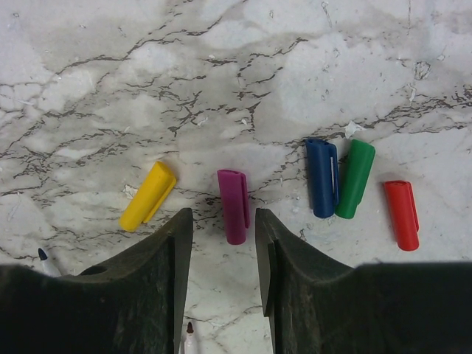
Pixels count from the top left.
Prompt: If the aim is to nudge the green cap located at (355,178) so it ends up further from the stubby purple cap located at (234,205), should the gripper contact the green cap located at (355,178) on its left or right side from the camera's perspective?
Response: left

Prompt: A cursor meant for the green cap located at (355,178) was placed on the stubby purple cap located at (234,205) by mistake. Which direction, as seen in this photo, corrects it: left or right?
Response: right

